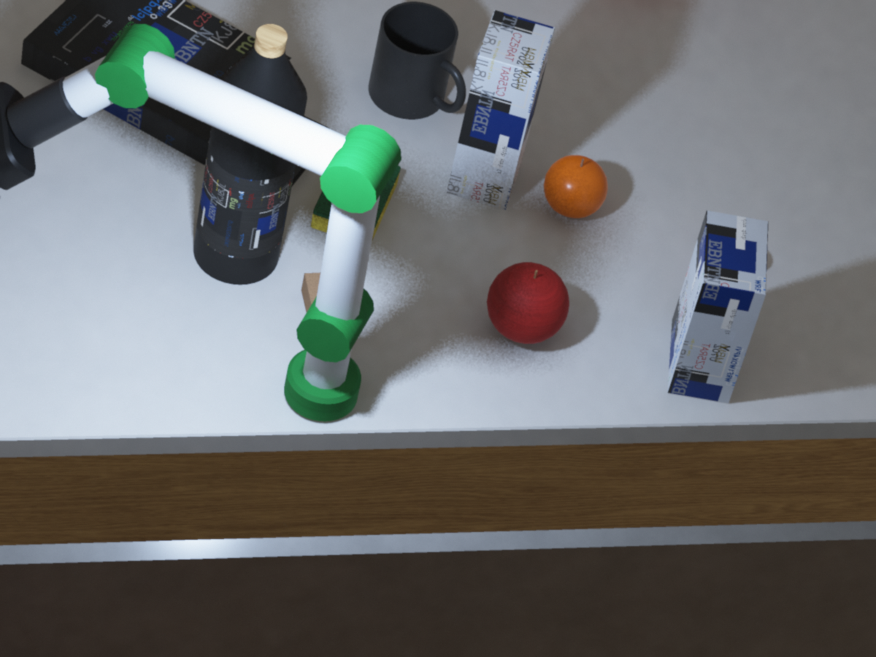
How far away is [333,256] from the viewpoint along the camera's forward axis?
3181 mm

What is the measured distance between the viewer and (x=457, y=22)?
3738 mm

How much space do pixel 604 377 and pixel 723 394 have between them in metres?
0.122

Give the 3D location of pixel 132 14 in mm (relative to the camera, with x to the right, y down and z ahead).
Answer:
(-326, -335, 3616)

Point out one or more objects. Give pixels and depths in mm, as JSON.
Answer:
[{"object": "box", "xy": [500, 109], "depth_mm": 3458}, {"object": "mug", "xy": [415, 62], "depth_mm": 3564}]

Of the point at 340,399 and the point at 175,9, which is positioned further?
the point at 175,9

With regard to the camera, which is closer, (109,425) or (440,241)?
(109,425)

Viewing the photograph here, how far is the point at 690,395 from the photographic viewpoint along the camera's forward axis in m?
3.428

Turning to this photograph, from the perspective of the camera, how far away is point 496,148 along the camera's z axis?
137.76 inches

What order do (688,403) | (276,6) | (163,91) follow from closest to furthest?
(163,91) < (688,403) < (276,6)

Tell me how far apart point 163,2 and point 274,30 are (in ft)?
1.401

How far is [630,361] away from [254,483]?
102.1 cm

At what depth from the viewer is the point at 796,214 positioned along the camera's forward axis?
362.5 cm

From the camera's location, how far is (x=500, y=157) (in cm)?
350.7

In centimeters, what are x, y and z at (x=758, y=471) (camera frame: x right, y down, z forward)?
(42.6, 19.0, 450.5)

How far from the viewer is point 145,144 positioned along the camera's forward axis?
3544 millimetres

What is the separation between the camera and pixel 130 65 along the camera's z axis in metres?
3.219

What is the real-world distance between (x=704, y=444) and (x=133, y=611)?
5.586 ft
